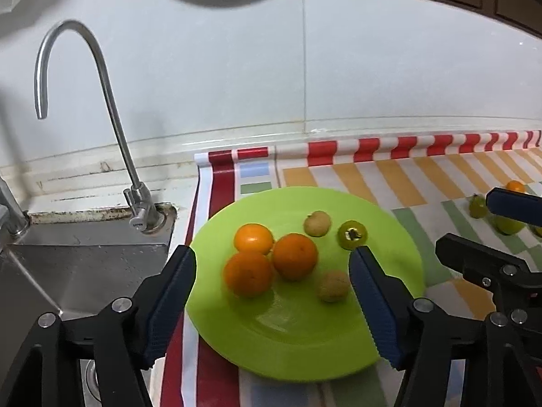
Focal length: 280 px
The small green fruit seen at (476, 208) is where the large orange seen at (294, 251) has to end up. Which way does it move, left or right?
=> Right.
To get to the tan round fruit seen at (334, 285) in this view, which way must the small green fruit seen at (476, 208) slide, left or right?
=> Left.
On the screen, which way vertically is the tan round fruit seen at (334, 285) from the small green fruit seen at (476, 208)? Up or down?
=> Down.
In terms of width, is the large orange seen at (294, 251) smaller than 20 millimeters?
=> No.
